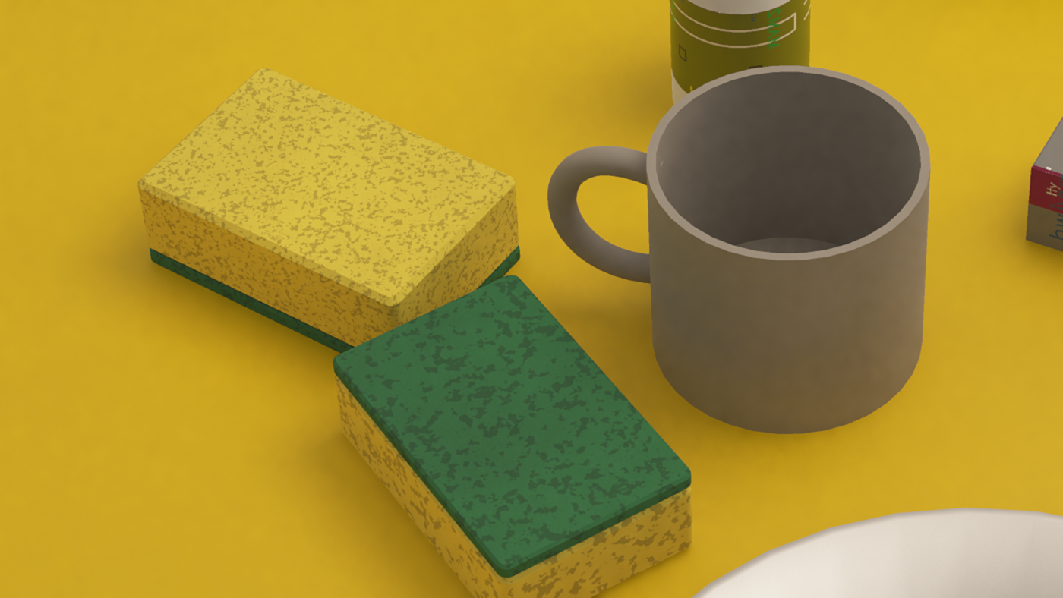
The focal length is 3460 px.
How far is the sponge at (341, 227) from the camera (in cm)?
119.1
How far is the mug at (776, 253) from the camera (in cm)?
112.8
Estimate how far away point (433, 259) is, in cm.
114.2
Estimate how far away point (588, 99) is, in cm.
125.0
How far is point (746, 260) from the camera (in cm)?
107.7
